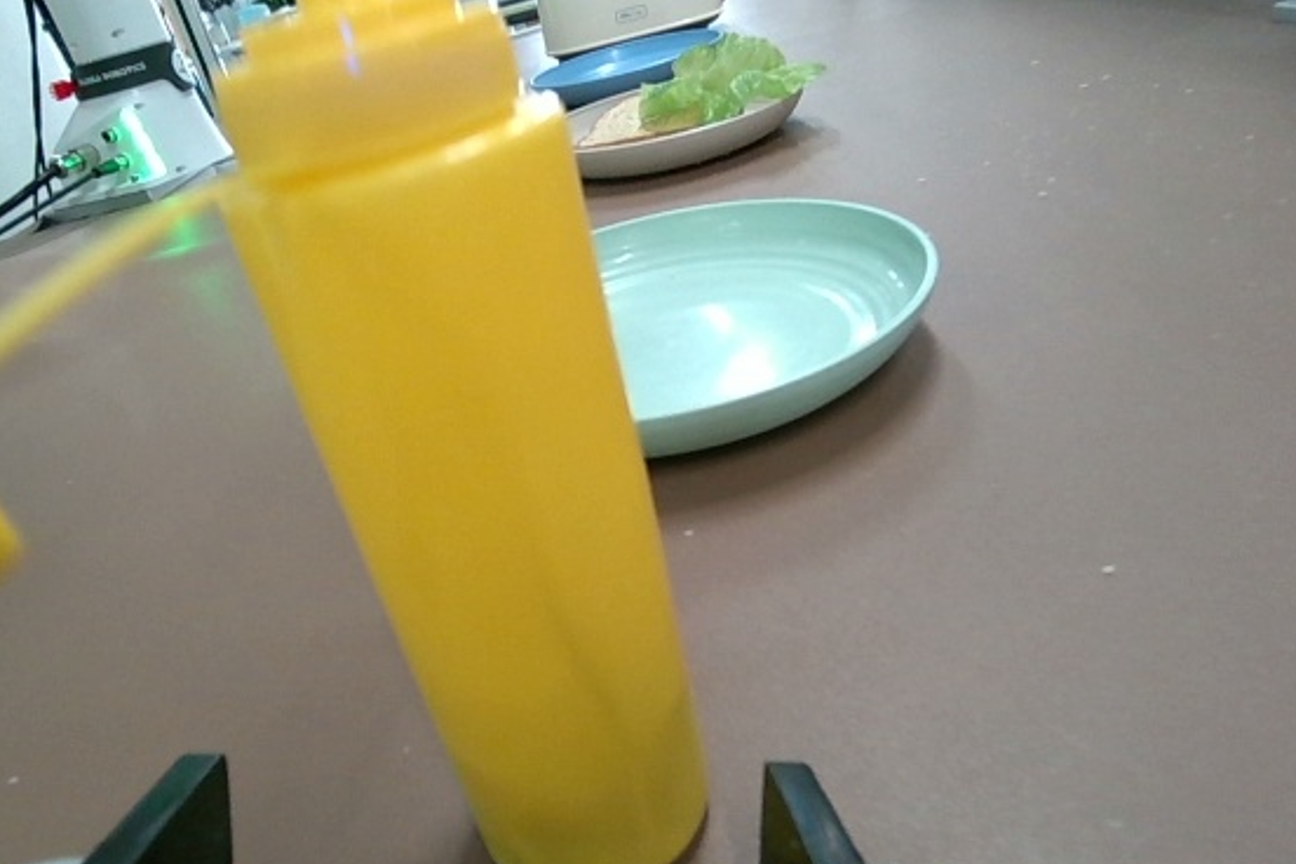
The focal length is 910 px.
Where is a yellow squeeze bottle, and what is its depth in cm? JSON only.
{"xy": [405, 210], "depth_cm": 10.2}
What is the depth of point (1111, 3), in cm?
72.4
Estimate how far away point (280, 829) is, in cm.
20.0
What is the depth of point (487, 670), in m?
0.137
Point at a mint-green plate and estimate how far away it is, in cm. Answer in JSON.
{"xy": [754, 306], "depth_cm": 36.6}
